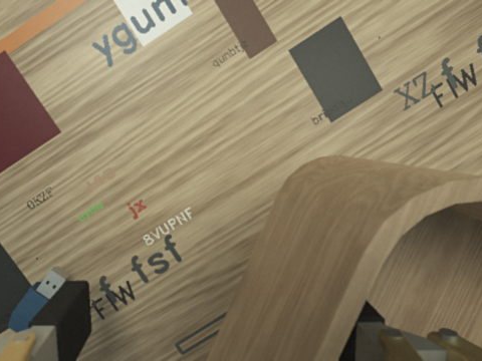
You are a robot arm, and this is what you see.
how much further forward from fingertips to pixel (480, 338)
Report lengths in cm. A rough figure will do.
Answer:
3 cm.
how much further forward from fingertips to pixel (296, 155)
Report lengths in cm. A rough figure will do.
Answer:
3 cm.
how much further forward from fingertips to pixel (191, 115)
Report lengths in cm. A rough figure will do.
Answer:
3 cm.
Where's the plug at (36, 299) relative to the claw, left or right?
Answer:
Left.
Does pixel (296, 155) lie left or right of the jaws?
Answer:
Right.
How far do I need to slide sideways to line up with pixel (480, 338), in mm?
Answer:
134 mm to the right.
